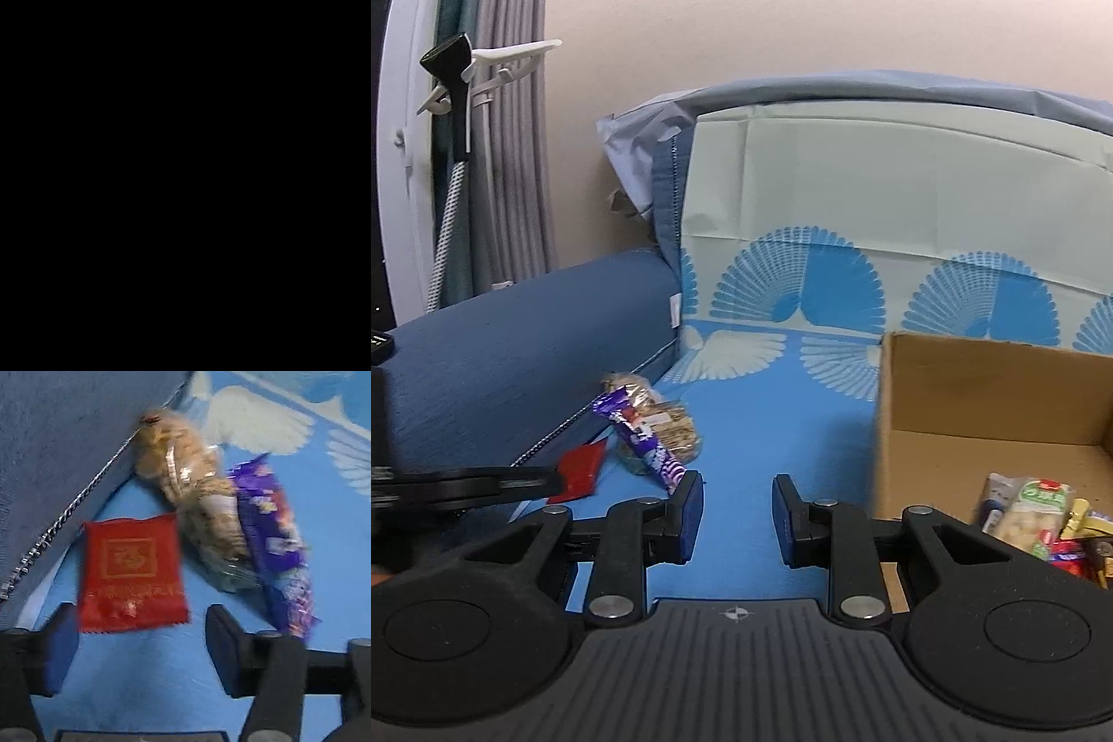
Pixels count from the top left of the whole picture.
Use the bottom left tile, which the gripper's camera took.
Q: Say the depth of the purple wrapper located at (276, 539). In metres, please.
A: Close to 0.221 m.
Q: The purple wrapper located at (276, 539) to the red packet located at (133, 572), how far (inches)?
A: Best guess: 3.0 in.
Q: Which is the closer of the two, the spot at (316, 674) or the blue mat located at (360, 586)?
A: It looks like the spot at (316, 674) is nearer.
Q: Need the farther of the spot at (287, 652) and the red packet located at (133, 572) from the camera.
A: That would be the red packet located at (133, 572).
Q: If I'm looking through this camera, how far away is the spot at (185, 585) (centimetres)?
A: Its depth is about 25.6 cm.
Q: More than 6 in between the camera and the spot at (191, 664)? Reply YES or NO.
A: YES.
